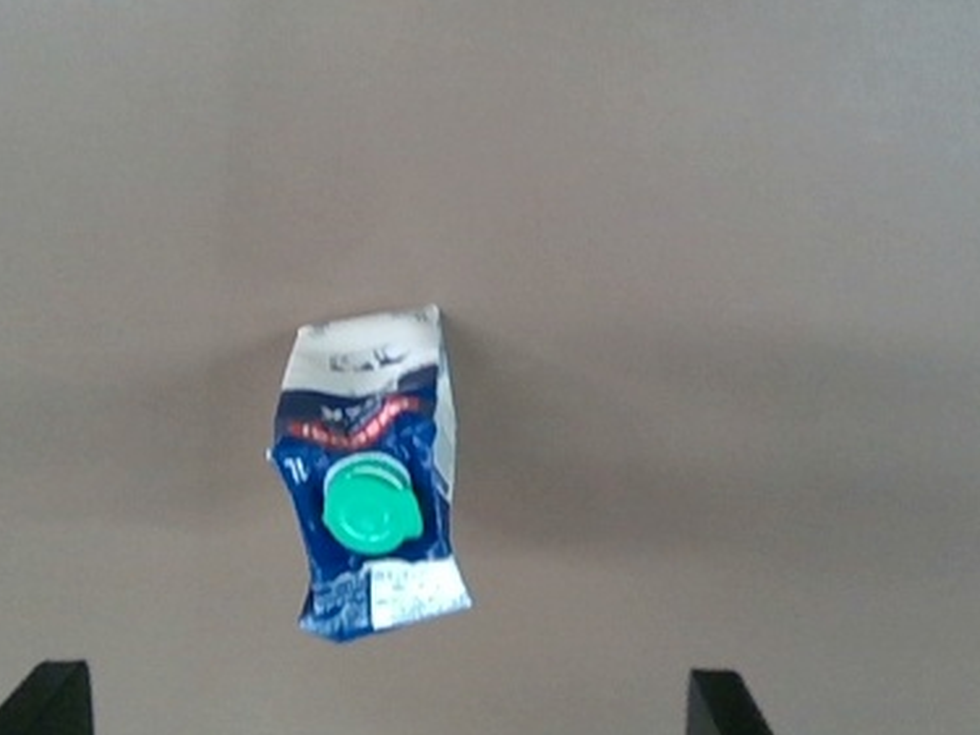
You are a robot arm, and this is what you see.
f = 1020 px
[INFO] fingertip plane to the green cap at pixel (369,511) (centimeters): 18
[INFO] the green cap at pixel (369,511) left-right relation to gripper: left
